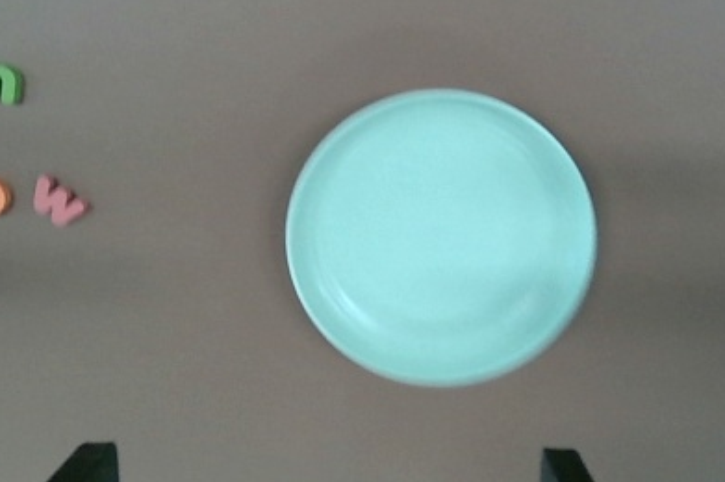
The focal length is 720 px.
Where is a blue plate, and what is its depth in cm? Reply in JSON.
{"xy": [442, 223], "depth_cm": 48.1}
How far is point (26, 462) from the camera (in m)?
0.550
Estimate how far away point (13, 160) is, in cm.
48.7
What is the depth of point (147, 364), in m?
0.523
